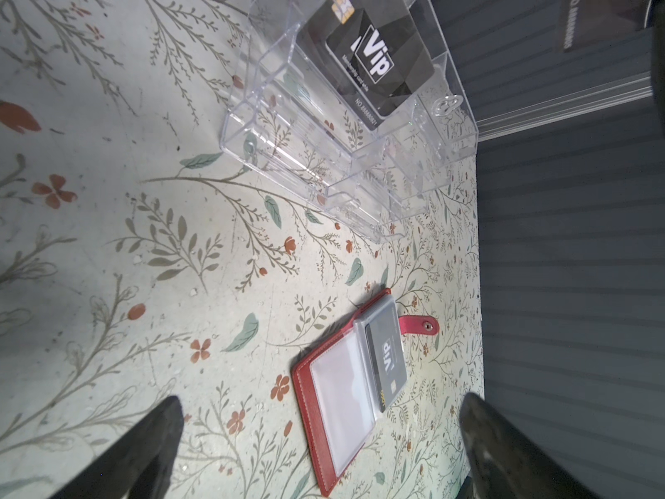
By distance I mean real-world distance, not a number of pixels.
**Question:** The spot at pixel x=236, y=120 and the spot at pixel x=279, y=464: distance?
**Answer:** Roughly 0.213 m

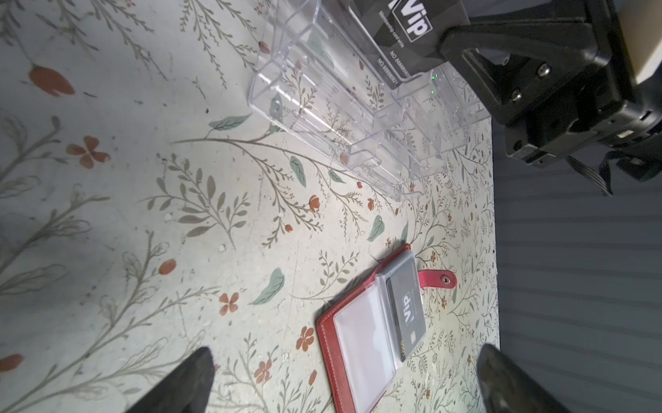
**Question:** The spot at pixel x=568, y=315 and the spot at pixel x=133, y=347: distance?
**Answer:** Roughly 0.824 m

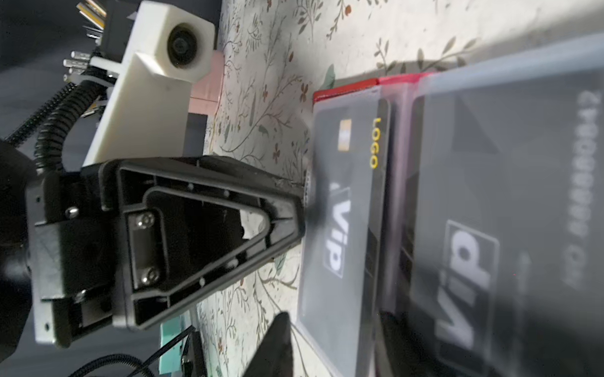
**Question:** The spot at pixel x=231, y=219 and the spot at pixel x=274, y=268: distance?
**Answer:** Roughly 0.083 m

